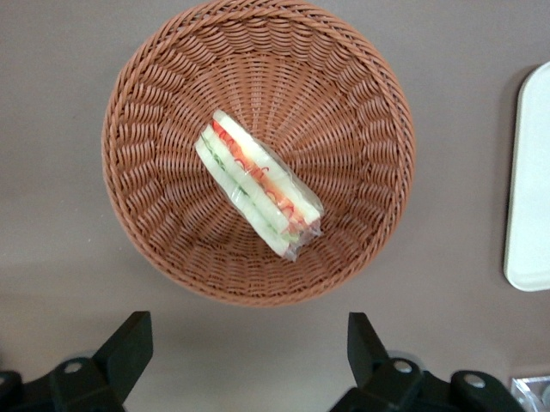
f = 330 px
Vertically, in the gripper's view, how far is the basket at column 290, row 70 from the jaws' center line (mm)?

160 mm up

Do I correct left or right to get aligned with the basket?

Right

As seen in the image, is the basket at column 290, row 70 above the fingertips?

Yes

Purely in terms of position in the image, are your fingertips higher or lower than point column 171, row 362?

Higher

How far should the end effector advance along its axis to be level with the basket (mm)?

191 mm

